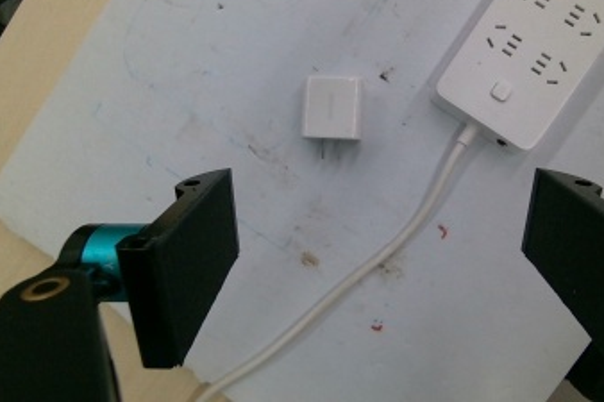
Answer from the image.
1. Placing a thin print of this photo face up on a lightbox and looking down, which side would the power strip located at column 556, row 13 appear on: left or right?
right
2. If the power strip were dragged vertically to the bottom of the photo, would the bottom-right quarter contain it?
yes
